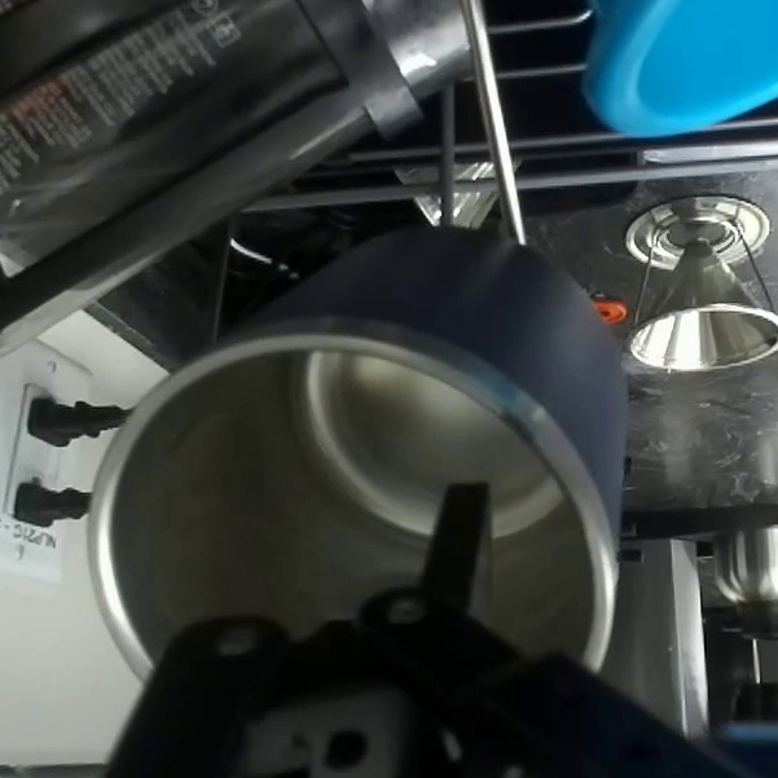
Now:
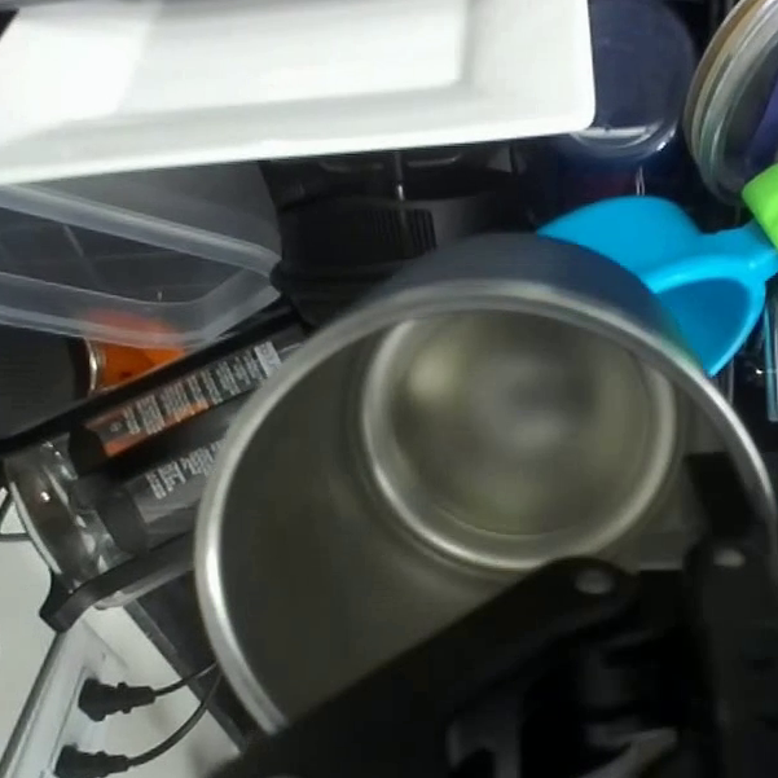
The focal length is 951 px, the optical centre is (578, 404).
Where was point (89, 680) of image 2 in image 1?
[39, 400]
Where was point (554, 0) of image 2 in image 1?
out of view
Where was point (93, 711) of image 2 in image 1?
[52, 436]
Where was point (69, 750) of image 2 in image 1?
[28, 488]
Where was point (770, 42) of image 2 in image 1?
out of view
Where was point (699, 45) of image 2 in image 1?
out of view
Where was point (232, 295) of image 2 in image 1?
out of view
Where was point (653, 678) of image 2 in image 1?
on the gripper
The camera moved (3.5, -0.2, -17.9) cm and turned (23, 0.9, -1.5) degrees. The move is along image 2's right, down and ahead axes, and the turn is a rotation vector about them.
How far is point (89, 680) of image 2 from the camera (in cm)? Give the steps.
Match in image 1: (39, 400)
Lens distortion: small
With the camera's turn undone = (39, 400) rotated by (-23, -0.9, 1.5) degrees = (-31, 788)
Disparity in x = -31 − 89 = -120 px
Pixels from centre = -31 − 578 = -609 px
Depth = (focal length × move right − pixels from centre × move ahead) / disparity = (951 × 3.5 − (-609) × (-17.9)) / (-120) = (3328.5 − 10901.1) / (-120) = -7572.6 / (-120) = 63.1 cm
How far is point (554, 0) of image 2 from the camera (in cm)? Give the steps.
Match in image 1: out of view, so can't triangulate
Depth ≈ 28.1 cm
